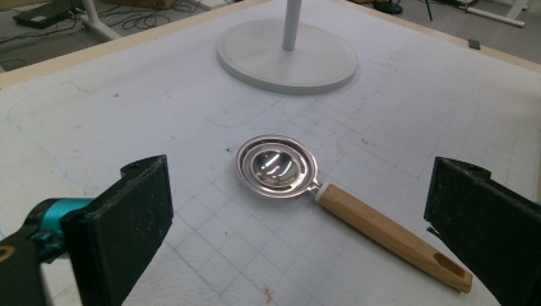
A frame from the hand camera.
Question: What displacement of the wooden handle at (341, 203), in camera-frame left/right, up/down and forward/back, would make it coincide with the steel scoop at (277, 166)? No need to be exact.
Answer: Left: 5 cm / up: 3 cm / forward: 3 cm

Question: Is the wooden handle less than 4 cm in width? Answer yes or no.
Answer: Yes

